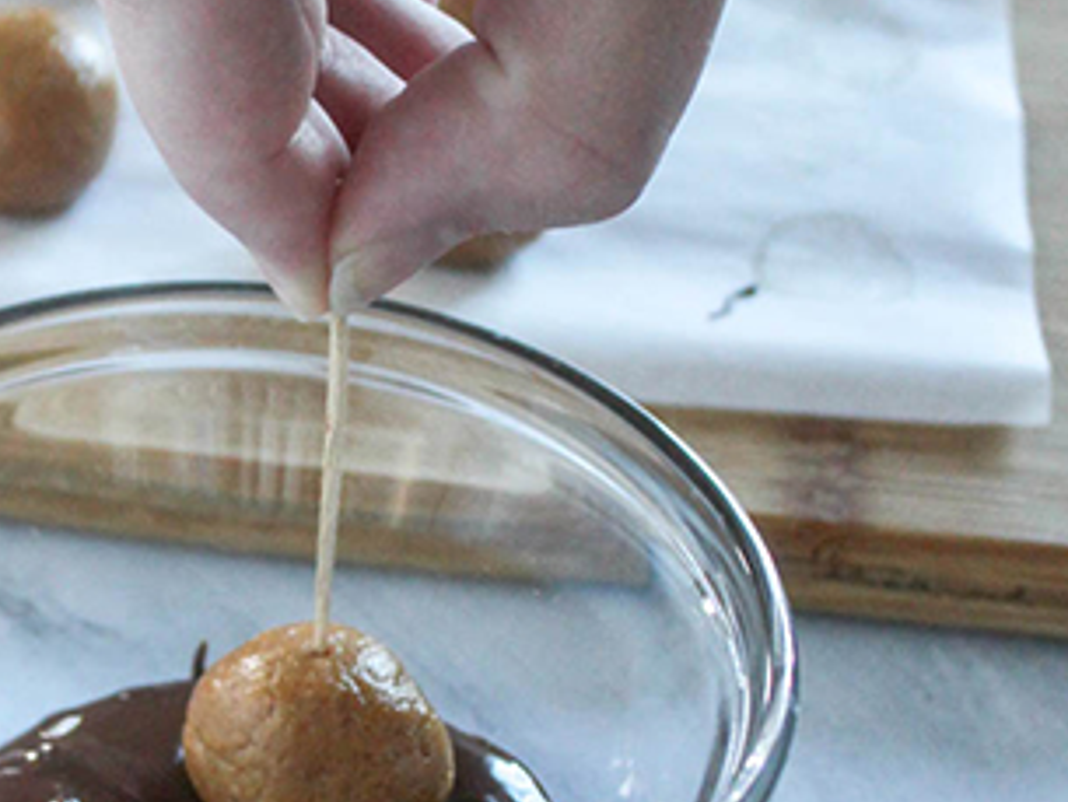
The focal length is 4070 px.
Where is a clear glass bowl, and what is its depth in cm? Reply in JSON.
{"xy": [176, 548], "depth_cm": 51.2}
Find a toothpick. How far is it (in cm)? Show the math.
Location: (330, 474)
Endpoints: (320, 635), (337, 313)
Apparent span = √((337 - 320)² + (635 - 313)²) = 322 px
Actual span ≈ 3.6 cm
Distance = focal length × actual span / apparent span = 4070 × 3.6 / 322 = 45.5 cm
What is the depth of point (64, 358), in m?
0.49
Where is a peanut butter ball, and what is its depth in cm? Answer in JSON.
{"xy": [316, 747], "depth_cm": 43.5}
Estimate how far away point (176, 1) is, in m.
0.40
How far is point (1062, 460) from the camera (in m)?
0.54
